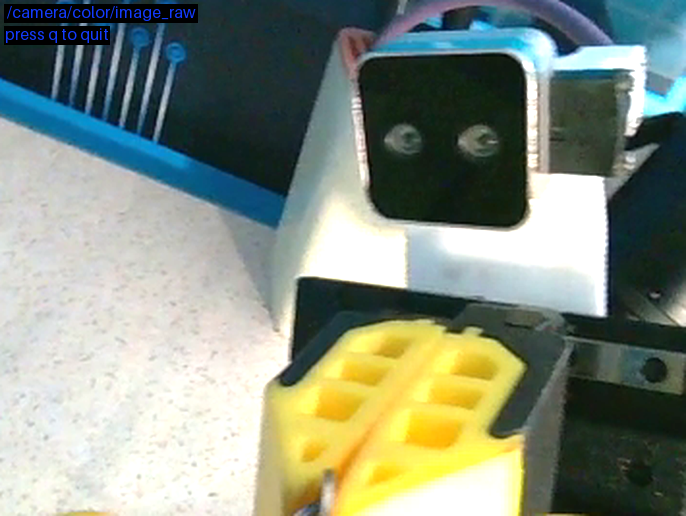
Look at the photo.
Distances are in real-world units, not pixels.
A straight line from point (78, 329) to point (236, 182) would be 10.8 inches long.
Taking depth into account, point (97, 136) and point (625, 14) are 19.0 inches apart.
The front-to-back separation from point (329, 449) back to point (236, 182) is 24.2 inches.
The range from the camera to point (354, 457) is 4.9 inches.
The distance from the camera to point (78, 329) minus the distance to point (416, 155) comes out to 12.9 inches.
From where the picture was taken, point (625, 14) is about 23.9 inches away.
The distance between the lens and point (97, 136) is 28.6 inches.
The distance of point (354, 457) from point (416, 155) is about 3.1 inches.
